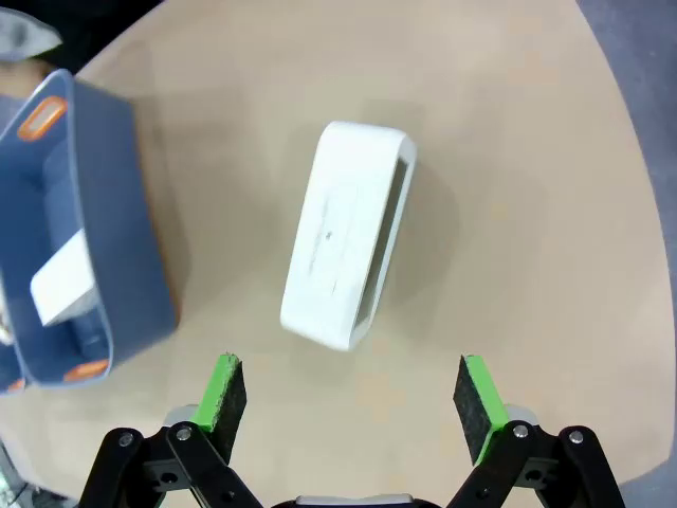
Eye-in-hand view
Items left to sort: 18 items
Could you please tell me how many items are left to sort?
There are 18 items left to sort.
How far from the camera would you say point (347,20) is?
27.5 centimetres
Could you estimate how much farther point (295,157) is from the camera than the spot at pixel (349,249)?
8.2 centimetres
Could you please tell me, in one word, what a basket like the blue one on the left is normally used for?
Storage
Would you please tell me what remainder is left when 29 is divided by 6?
The remainder is 5.
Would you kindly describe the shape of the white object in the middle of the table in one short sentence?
It is a long block with rounded corners.
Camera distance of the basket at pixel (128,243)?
30.4 centimetres
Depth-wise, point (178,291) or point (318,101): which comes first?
point (318,101)
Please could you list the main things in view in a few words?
White rounded object, blue baskets, table, gripper fingers.
